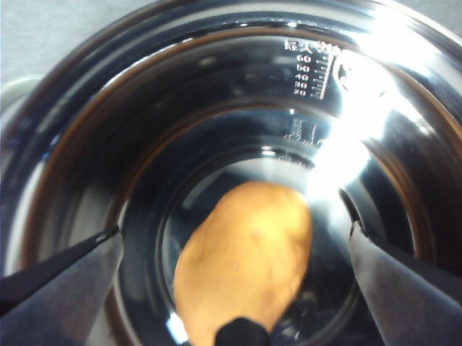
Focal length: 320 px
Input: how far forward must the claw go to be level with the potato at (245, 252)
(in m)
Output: I'd say 0.007 m.
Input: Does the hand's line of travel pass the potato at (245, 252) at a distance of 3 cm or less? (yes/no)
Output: Yes.
